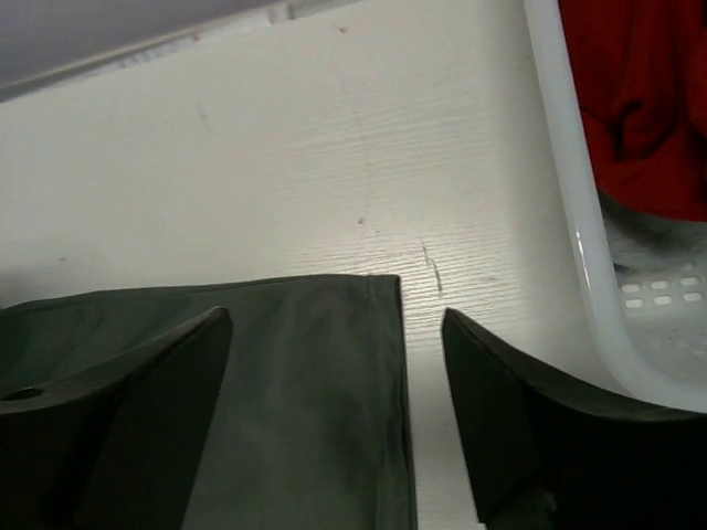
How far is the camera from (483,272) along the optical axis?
0.289 meters

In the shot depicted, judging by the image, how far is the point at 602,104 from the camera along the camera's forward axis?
0.658 feet

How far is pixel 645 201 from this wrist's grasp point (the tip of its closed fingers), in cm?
14.8

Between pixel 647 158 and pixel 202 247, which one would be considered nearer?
pixel 647 158

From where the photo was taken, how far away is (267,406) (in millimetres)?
310

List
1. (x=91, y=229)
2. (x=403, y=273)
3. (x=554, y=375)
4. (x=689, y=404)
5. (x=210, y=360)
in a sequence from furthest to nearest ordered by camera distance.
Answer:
(x=91, y=229), (x=403, y=273), (x=689, y=404), (x=210, y=360), (x=554, y=375)

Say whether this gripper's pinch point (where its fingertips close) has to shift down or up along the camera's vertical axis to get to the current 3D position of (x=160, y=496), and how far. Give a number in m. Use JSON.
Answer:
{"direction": "down", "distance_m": 0.034}

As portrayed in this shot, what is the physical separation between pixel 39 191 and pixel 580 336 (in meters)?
0.461

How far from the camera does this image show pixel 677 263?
0.230 meters

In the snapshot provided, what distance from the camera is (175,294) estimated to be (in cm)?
34.2

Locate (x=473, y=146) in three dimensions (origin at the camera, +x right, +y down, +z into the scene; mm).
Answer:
(84, -88, 302)

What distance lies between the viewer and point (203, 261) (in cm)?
34.0

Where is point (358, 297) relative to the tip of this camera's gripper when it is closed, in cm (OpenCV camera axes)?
(1.0, 0.2, 15.6)

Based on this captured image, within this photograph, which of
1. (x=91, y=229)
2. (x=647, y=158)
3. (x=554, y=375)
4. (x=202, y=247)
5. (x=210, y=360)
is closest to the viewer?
(x=554, y=375)

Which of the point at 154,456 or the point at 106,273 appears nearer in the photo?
the point at 154,456

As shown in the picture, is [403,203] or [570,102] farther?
[403,203]

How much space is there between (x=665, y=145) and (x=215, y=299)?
0.292m

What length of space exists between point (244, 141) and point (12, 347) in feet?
0.886

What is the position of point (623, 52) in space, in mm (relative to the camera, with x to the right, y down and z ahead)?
(121, -98, 191)

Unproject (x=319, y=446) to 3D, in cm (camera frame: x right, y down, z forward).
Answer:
(-2.4, 12.1, 29.7)

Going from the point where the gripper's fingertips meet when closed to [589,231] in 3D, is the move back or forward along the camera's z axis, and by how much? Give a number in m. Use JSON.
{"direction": "forward", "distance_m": 0.031}

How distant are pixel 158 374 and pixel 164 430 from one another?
0.54 inches

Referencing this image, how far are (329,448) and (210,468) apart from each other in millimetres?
93

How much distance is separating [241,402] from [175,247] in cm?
13.5

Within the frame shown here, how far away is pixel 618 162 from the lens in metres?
0.201

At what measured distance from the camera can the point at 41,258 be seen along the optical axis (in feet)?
1.243

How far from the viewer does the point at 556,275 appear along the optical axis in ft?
0.910
